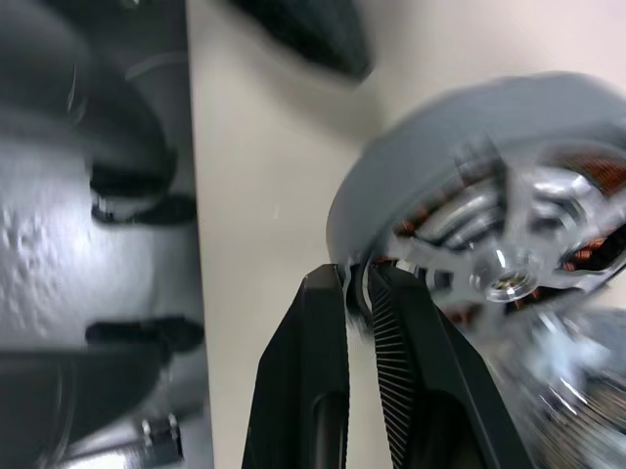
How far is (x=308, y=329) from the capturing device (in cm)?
6.8

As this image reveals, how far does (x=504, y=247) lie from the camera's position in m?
0.093

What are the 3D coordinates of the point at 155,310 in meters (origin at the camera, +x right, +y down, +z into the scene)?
(-0.306, 0.151, 0.770)

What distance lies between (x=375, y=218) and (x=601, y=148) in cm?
4.9

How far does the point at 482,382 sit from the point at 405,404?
1.3 cm

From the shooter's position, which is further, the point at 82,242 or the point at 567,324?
the point at 82,242

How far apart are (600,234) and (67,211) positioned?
859 mm

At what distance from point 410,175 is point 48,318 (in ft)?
2.811

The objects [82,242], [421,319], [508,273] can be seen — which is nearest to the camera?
[421,319]

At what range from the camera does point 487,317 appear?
0.106 m

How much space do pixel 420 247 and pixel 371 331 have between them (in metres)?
0.026

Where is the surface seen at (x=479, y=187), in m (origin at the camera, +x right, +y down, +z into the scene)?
(0.037, -0.010, 0.082)

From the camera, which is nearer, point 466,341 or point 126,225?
point 466,341

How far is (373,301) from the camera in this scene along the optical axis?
3.29 inches

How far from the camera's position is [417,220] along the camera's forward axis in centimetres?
8.6

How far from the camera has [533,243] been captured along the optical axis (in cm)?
9.4

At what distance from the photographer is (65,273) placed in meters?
0.747

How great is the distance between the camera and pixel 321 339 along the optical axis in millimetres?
66

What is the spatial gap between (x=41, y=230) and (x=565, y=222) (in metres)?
0.876

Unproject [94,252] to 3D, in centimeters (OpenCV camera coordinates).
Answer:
(-42.2, 3.5, 75.7)

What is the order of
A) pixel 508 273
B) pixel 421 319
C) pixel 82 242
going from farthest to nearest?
1. pixel 82 242
2. pixel 508 273
3. pixel 421 319

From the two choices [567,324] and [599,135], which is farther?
[567,324]

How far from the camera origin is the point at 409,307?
7.2cm
